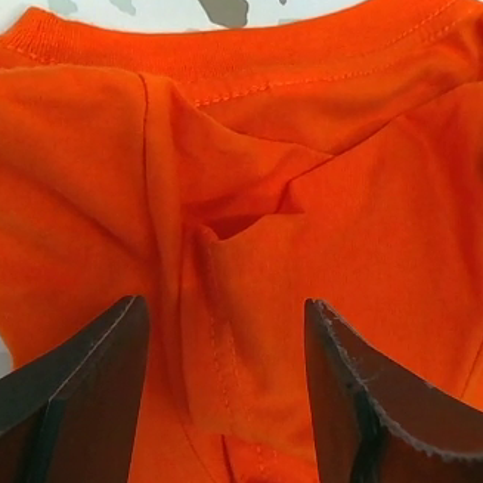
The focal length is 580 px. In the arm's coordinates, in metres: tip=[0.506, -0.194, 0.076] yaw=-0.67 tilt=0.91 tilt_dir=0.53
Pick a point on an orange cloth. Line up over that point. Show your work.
Orange cloth: pixel (228, 177)
Where the gripper would land: (184, 291)
Error right in the picture ≈ 0.018 m
Error up in the picture ≈ 0.036 m
Picture right, in the arm's axes = (cos(yaw), sin(yaw)) = (cos(-0.67), sin(-0.67)) = (0.784, -0.621)
Picture up, in the arm's axes = (-sin(yaw), cos(yaw)) = (0.621, 0.784)
Move = error right * picture right + error up * picture up = 0.018 * (0.784, -0.621) + 0.036 * (0.621, 0.784) = (0.036, 0.017) m
Goal = tip + move = (0.506, -0.194) + (0.036, 0.017) = (0.542, -0.177) m
Distance to move = sqrt(0.036^2 + 0.017^2) = 0.040 m
Lined up already (within 0.02 m)? 0.040 >= 0.02, so no
